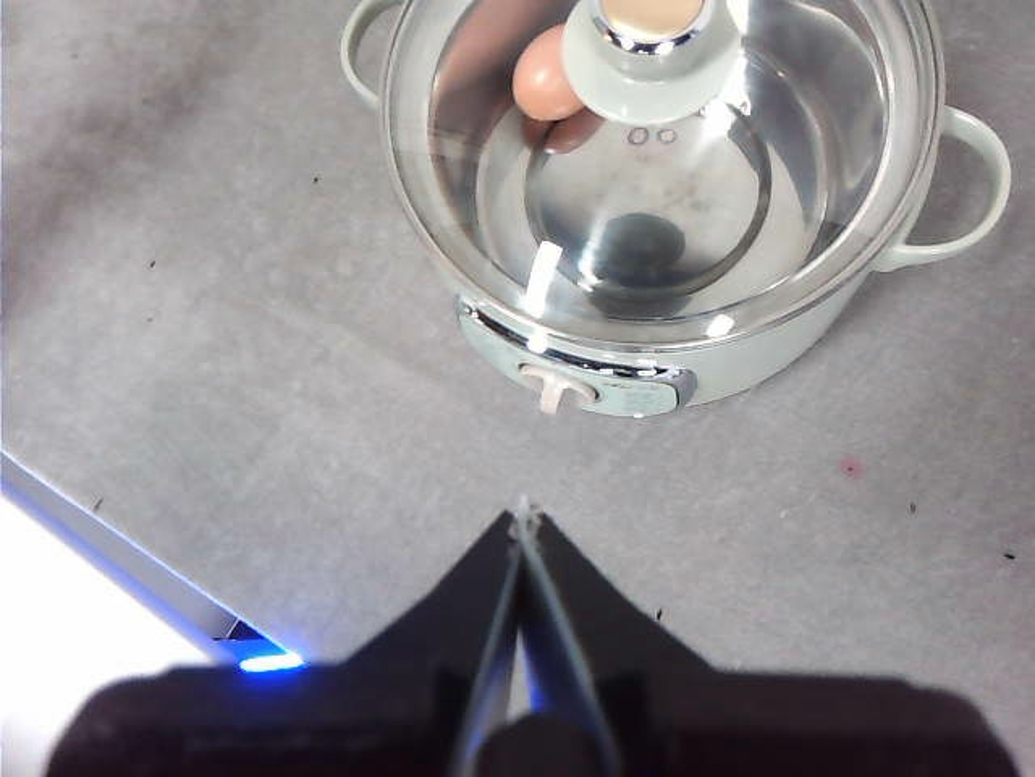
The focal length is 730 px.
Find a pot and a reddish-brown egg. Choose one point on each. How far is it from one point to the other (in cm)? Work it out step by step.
Pot: pixel (760, 350), depth ≈ 32.0 cm
Reddish-brown egg: pixel (542, 73), depth ≈ 38.4 cm
Offset in the image plane ≈ 17.6 cm
Depth offset = 38.4 - 32.0 = 6.4 cm
Total distance = sqrt(offset in the image plane^2 + depth offset^2) = sqrt(17.6^2 + 6.4^2) = 18.7 cm
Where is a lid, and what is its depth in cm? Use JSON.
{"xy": [760, 146], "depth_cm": 41.3}
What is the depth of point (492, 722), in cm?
9.6
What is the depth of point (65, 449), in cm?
46.5
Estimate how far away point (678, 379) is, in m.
0.322
